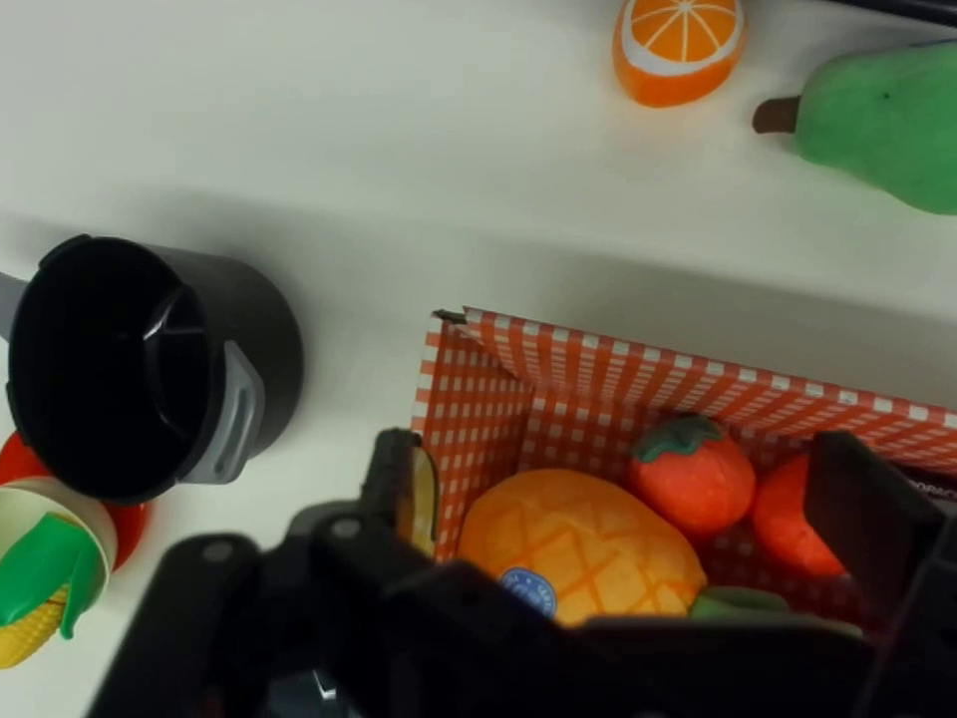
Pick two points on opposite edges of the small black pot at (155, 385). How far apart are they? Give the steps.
True span ≈ 11.3 cm
Opposite edges: (107, 237), (130, 502)
Span in the image = sqrt((130 - 107)^2 + (502 - 237)^2) = 266 px
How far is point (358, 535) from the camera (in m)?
0.114
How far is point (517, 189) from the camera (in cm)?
35.9
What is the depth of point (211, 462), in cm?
30.4
